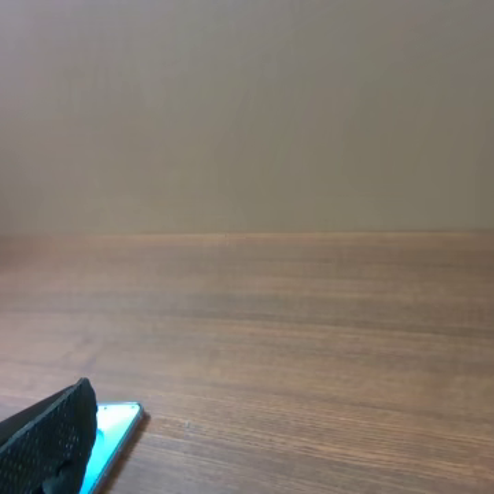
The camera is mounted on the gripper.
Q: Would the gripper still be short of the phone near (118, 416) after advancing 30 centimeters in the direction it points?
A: no
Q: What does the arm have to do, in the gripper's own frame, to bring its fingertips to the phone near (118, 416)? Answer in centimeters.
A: 15.6 to the left, 20.1 down, 19.4 forward
